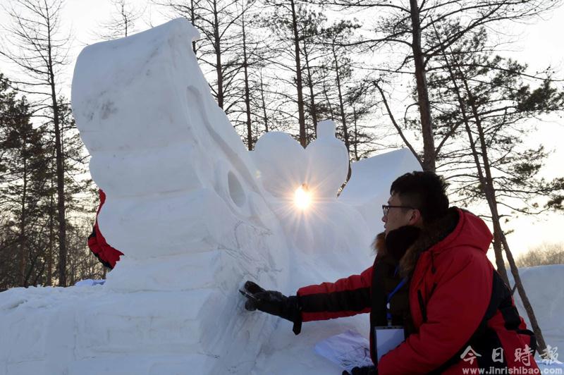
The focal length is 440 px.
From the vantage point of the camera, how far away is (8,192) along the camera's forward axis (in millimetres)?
14703

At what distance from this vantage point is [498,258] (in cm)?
1052

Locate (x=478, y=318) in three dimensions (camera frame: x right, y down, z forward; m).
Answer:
(0.71, 0.47, 1.58)

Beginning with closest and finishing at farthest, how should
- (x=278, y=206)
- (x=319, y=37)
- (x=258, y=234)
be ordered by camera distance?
(x=258, y=234)
(x=278, y=206)
(x=319, y=37)

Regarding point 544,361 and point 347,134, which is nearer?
point 544,361

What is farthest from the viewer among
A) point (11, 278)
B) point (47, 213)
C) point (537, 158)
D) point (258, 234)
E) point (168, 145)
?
point (11, 278)

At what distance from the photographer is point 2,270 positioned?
17.9 metres

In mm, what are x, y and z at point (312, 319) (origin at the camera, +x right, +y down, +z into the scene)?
(151, 652, 2152)

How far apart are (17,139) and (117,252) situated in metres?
9.68

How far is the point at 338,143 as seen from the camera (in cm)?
332

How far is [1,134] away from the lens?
1237 centimetres

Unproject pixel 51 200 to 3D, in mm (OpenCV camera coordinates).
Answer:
(-7581, 428, 14320)

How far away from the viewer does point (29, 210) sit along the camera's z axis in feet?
46.1

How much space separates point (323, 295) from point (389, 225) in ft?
1.66

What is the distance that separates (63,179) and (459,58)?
32.3 feet

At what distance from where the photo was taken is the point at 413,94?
9805 millimetres

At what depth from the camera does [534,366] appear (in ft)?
5.50

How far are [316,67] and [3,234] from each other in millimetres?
13052

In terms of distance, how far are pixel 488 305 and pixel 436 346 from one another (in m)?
0.25

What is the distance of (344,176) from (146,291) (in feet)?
5.98

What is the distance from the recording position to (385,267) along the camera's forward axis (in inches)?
77.2

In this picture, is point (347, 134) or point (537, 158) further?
point (347, 134)

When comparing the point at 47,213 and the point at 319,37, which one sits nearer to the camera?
the point at 319,37
